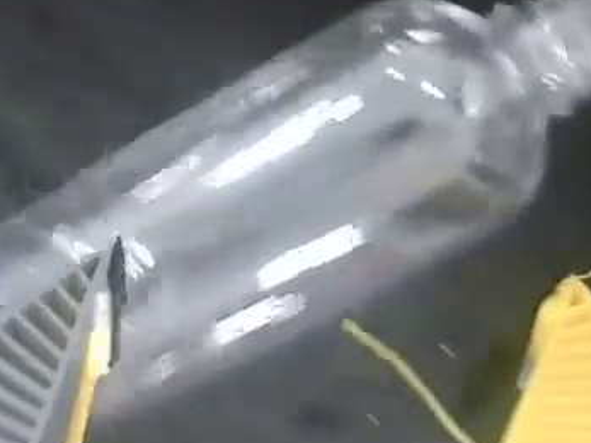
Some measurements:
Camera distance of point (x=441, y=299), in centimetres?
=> 17.0 cm
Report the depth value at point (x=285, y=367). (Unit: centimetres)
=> 17.7 cm
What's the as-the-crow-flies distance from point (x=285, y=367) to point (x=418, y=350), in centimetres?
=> 2.9 cm
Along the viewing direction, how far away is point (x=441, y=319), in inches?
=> 6.8 in
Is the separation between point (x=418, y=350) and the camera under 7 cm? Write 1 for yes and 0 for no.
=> 0
